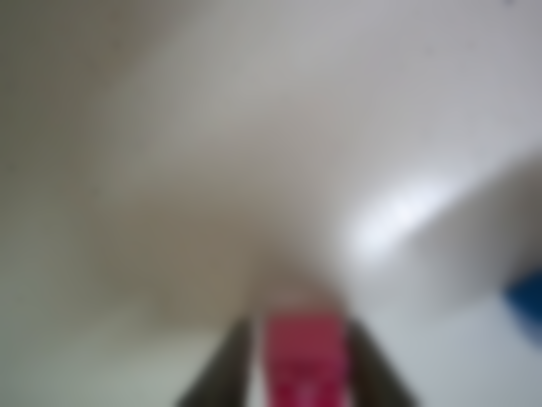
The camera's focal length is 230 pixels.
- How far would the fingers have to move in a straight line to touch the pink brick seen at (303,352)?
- 0.7 inches
